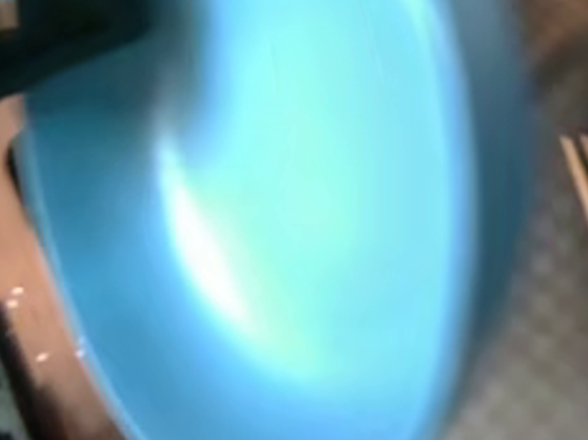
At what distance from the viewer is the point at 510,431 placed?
1.442 ft

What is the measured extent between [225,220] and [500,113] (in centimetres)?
13.6

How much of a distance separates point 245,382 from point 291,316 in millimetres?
26

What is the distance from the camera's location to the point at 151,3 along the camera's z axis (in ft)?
0.90

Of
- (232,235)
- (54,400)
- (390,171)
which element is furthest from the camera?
(54,400)

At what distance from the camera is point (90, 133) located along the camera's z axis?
0.30 meters

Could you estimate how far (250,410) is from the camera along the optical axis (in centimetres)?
24.9

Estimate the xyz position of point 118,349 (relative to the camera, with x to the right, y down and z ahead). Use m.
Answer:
(-0.058, 0.043, 0.279)

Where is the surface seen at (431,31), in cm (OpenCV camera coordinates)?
(2.4, -3.3, 14.4)

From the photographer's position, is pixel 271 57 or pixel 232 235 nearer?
pixel 271 57

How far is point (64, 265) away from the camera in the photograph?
0.958 ft

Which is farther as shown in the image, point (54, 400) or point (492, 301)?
point (54, 400)

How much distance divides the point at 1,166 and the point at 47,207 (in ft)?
1.72

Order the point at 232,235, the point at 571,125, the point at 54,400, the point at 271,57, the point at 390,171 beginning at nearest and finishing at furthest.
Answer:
1. the point at 390,171
2. the point at 271,57
3. the point at 232,235
4. the point at 571,125
5. the point at 54,400

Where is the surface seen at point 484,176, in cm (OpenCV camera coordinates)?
(3.4, -0.8, 14.6)

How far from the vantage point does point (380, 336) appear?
217mm

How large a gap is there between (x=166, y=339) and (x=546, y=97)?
13.20 inches

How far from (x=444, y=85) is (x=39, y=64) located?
0.17m

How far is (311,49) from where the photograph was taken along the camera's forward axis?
0.22 meters

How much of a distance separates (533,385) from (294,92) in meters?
0.28

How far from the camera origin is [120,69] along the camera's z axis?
0.29 metres

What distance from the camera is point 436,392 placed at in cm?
15.6

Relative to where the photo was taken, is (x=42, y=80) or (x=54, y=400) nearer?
(x=42, y=80)
